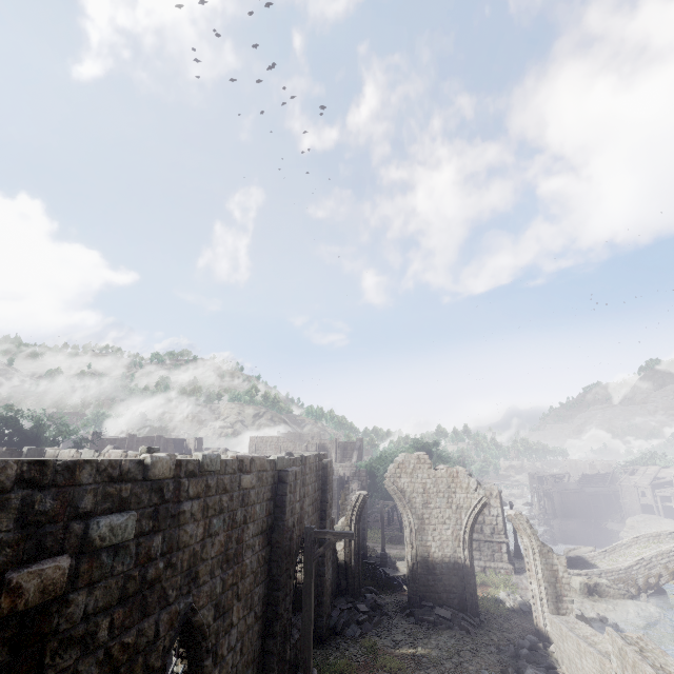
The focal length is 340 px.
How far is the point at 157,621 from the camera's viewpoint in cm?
555

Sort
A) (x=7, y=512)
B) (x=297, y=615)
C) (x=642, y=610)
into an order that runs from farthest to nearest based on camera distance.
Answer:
(x=642, y=610), (x=297, y=615), (x=7, y=512)

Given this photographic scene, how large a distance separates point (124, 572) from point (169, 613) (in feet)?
4.92

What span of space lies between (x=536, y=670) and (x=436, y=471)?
851cm

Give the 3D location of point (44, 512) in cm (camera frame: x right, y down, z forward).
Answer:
(-352, 211, 405)

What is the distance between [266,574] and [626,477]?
8093 centimetres

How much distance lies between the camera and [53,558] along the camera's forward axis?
13.3 ft

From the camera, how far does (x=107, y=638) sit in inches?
186

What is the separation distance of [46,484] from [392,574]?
22883 mm

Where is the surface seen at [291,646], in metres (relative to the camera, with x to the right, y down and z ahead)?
(-1.52, 10.27, 11.20)

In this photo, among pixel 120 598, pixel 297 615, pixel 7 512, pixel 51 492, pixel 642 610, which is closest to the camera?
pixel 7 512

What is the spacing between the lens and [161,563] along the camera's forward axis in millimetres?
5781

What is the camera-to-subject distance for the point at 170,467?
596cm

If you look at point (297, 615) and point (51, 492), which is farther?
point (297, 615)

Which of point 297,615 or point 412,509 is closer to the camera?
point 297,615

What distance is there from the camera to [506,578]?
23.2 m

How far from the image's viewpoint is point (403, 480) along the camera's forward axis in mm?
19172

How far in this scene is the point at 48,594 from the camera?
3.94m

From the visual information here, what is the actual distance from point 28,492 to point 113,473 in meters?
1.14

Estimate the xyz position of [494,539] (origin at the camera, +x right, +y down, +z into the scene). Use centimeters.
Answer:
(1205, 1552, 2580)

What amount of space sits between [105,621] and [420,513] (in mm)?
16803

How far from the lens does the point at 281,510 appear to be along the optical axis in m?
10.5

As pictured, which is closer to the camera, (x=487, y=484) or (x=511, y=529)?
(x=487, y=484)
